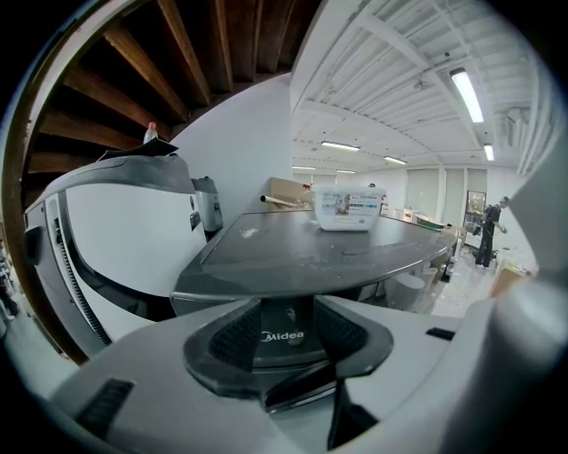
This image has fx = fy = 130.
Q1. From the camera's point of view, which is nearer: the spot at pixel x=352, y=149 or the spot at pixel x=361, y=137?
A1. the spot at pixel x=361, y=137

Q2. What distance separates the spot at pixel x=354, y=263 from the camera?
A2. about 15 centimeters

Q3. How far into the scene is the spot at pixel x=323, y=280, counting from the camera?
A3. about 12 centimeters

Q4. What's the distance between the spot at pixel x=354, y=263 and the spot at pixel x=323, y=280?
A4. about 5 centimeters

Q5. Can you tell how far the spot at pixel x=370, y=138 is from the camera?
A5. about 287 centimeters

Q6. From the camera, how far is the spot at pixel x=341, y=116?
A6. about 214 centimeters

Q7. What's the range from the camera to the spot at pixel x=300, y=351?
A7. about 12 centimeters

Q8. How much distance lies between the spot at pixel x=370, y=138 and the spot at pixel x=352, y=149, point to point?
A8. about 75 centimeters

